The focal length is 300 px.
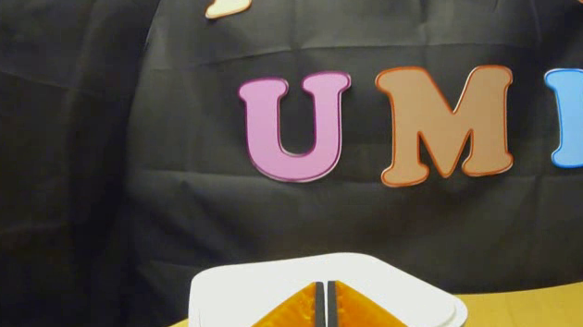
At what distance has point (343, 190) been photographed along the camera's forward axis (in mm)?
689

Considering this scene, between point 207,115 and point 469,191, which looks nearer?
point 469,191

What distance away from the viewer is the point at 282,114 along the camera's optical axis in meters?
0.729

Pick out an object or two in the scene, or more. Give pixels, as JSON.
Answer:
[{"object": "garbage bin", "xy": [217, 309]}]

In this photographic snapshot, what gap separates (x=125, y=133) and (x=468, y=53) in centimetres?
100.7

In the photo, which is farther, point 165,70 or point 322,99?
point 165,70

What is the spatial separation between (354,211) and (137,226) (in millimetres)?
709

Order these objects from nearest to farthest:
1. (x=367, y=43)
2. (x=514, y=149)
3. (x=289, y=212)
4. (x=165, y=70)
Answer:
(x=514, y=149)
(x=367, y=43)
(x=289, y=212)
(x=165, y=70)

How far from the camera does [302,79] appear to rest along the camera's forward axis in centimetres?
70.4

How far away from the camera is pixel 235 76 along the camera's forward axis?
2.534 ft

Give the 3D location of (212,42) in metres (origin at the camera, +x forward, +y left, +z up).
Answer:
(0.799, 0.252, 0.412)

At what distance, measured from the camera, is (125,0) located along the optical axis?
0.696 metres

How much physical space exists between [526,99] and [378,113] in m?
0.371

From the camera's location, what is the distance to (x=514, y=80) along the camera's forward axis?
0.512 meters

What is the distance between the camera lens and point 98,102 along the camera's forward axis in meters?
0.699

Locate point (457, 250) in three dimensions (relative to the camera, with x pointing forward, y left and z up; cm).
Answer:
(59.8, -39.2, -25.1)

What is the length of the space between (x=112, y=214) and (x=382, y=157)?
0.816 meters

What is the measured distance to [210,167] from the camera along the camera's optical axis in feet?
2.692
